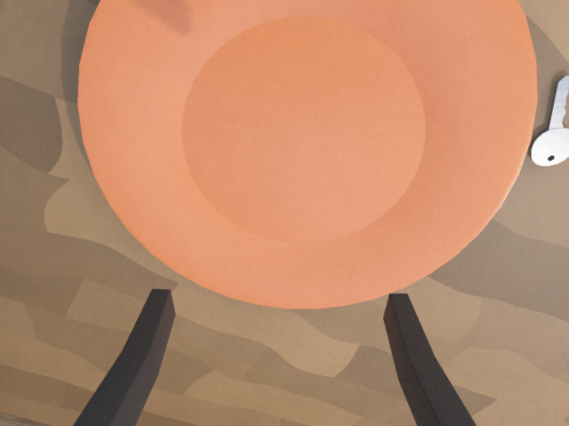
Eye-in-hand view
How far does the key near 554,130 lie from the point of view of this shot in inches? Estimated at 8.7 in.
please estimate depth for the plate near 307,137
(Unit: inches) Somewhere near 9.0 in.
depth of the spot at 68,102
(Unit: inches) Its depth is about 8.9 in.
